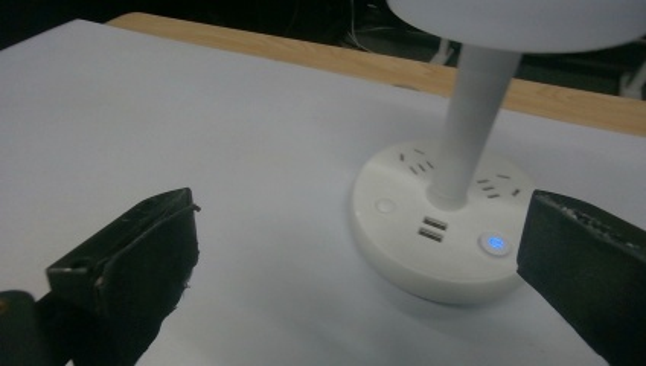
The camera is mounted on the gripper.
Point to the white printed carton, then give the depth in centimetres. No white printed carton in view, so I can't say.
At which pixel can you see the white stem, and how far away, in centimetres? (470, 115), 15.1 centimeters
Give the pixel coordinates of the lit blue button. (494, 244)
